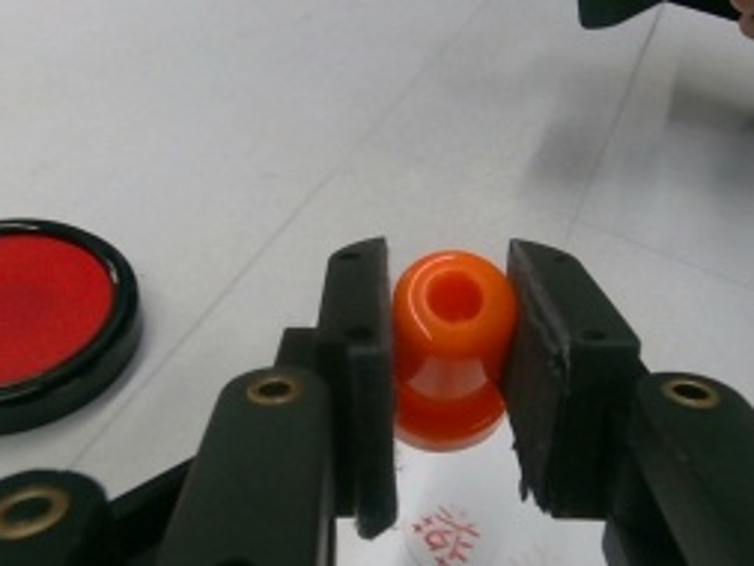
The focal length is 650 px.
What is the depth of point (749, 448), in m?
0.062
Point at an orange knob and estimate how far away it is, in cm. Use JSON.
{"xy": [451, 293], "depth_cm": 9.3}
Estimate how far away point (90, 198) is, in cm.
21.9
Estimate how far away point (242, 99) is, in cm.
27.0
